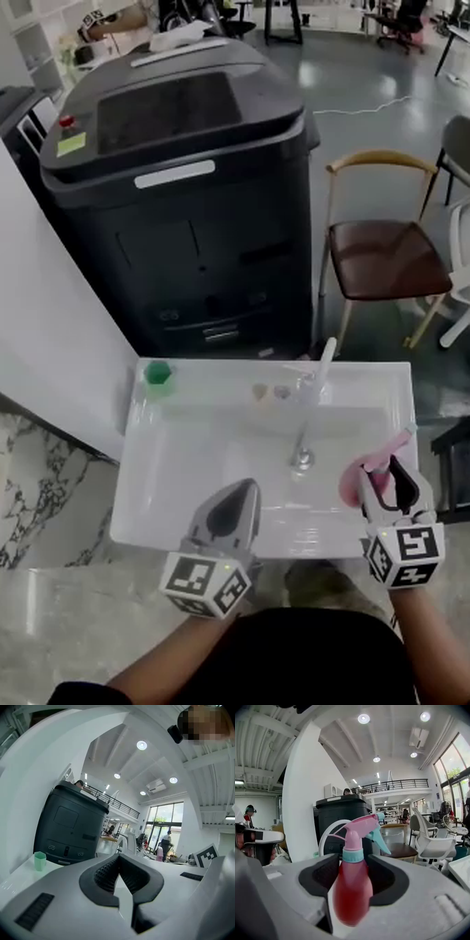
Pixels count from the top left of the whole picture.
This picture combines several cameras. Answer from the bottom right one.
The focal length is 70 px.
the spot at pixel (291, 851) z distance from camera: 0.40 m.
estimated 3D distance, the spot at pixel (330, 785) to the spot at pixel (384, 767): 5.13 m.
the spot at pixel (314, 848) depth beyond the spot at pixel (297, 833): 0.14 m.
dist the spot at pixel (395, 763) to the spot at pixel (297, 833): 6.73 m.
